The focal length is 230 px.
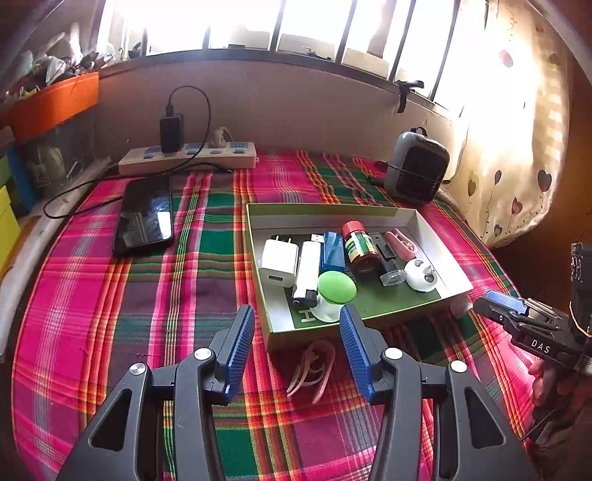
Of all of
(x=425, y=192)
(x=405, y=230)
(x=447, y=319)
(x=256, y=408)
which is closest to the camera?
(x=256, y=408)

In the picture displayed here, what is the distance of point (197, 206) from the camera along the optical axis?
0.902ft

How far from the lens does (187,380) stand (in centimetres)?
6.0

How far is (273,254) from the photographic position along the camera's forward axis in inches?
8.15

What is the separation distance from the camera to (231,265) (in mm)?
217

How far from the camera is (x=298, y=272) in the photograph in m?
0.21

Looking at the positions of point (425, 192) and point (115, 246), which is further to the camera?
point (425, 192)

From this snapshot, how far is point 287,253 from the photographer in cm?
21.2

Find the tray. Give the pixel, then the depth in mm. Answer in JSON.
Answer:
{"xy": [433, 239], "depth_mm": 272}

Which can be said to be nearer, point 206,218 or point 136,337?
point 136,337

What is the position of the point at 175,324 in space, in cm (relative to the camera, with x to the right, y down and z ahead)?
(-9.9, 6.0, 16.3)

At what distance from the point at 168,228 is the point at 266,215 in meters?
0.11

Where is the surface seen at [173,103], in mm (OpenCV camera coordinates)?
(-248, -300, 342)

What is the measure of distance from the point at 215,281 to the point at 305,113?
40.9cm

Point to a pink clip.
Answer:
(311, 366)

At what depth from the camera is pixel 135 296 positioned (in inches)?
6.66

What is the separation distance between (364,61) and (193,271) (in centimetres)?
55.6

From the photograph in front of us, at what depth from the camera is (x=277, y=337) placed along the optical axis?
14.3 cm

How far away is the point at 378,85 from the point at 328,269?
46.6 cm

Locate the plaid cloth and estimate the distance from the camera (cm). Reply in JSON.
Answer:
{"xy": [148, 315], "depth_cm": 16.1}
